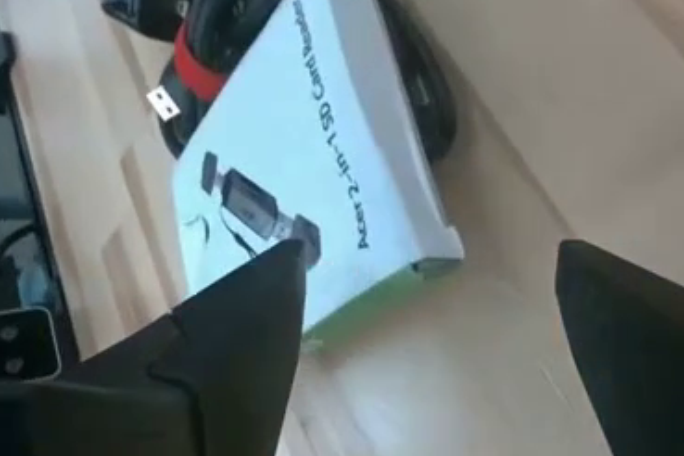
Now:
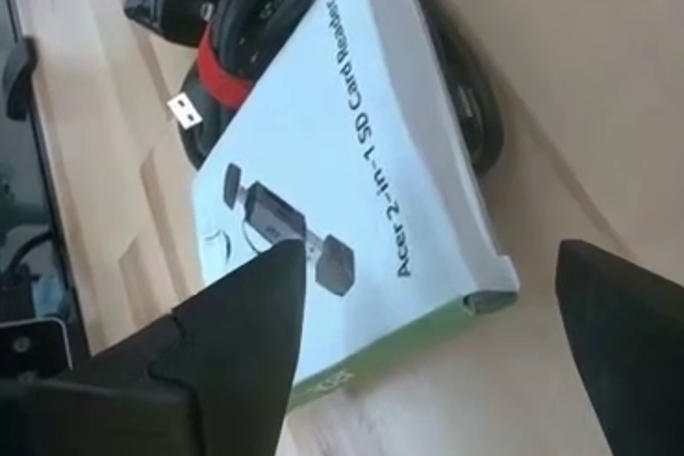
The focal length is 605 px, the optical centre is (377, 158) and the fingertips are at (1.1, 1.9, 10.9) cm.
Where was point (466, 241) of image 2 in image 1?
[416, 215]
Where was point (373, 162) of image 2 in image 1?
[335, 147]
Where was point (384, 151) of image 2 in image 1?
[345, 136]
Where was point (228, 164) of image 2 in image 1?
[206, 152]
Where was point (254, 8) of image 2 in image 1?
[227, 5]
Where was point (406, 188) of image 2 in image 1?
[365, 169]
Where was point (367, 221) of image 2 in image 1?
[331, 200]
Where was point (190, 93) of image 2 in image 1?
[167, 86]
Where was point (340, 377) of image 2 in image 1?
[310, 345]
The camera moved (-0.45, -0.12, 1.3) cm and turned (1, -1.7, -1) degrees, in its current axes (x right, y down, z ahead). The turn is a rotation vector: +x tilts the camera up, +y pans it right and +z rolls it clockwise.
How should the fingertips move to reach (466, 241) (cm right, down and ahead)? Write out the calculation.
Match in image 1: (416, 215)
Lens distortion: small
With the camera's turn undone = (416, 215) rotated by (-1, 1.7, 1) degrees = (433, 227)
Disparity in x = 433 - 466 = -33 px
Pixels from centre = 433 - 377 = 56 px
Depth = (focal length * move right - pixels from centre * move ahead) / disparity = (605 * (-0.45) - 56 * 1.3) / (-33) = (-272.25 - 72.8) / (-33) = -345.05 / (-33) = 10.5 cm
Right of the camera = (x - centre x) * depth / focal length = (466 - 377) * 10.5 / 605 = 1.5 cm
Down from the camera = (y - centre y) * depth / focal length = (241 - 158) * 10.5 / 605 = 1.4 cm
From the fingertips = (right, down, depth) - fingertips = (1.5, 1.4, 10.5) - (1.1, 1.9, 10.9) = (0.4, -0.5, -0.4) cm
Is that point where the fingertips would close? yes
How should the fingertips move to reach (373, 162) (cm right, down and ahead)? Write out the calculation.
Match in image 1: (335, 147)
Lens distortion: small
With the camera's turn undone = (335, 147) rotated by (-1, 1.7, 1) degrees = (353, 157)
Disparity in x = 353 - 373 = -20 px
Pixels from centre = 353 - 377 = -24 px
Depth = (focal length * move right - pixels from centre * move ahead) / disparity = (605 * (-0.45) - (-24) * 1.3) / (-20) = (-272.25 - (-31.2)) / (-20) = -241.05 / (-20) = 12.1 cm
Right of the camera = (x - centre x) * depth / focal length = (373 - 377) * 12.1 / 605 = -0.1 cm
Down from the camera = (y - centre y) * depth / focal length = (162 - 158) * 12.1 / 605 = 0.1 cm
From the fingertips = (right, down, depth) - fingertips = (-0.1, 0.1, 12.1) - (1.1, 1.9, 10.9) = (-1.2, -1.8, 1.2) cm
Is that point where the fingertips would close? no
